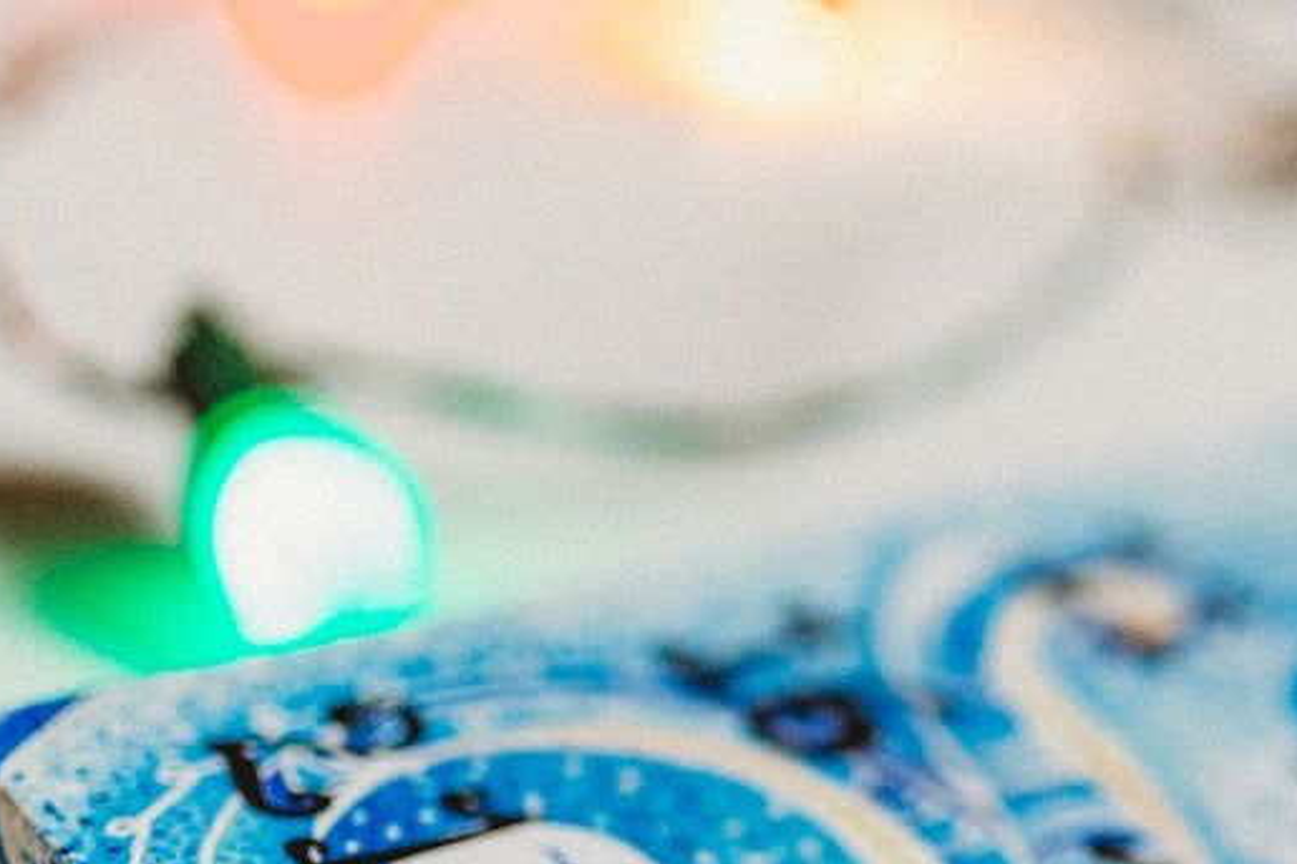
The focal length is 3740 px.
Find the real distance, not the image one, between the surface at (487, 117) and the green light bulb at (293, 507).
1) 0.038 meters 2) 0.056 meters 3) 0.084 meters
3

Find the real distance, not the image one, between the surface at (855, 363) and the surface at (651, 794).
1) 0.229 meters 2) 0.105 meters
2

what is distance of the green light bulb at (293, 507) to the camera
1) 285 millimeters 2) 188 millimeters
1

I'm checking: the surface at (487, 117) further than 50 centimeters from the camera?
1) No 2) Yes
1

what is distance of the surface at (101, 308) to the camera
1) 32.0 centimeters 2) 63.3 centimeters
1

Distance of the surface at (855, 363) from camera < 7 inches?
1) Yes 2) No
2

